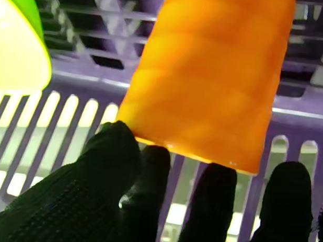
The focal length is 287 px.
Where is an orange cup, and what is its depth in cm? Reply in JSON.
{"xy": [209, 68], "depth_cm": 11.5}
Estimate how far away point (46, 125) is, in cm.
25.9
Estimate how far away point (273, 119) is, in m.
0.216
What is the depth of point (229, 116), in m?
0.116
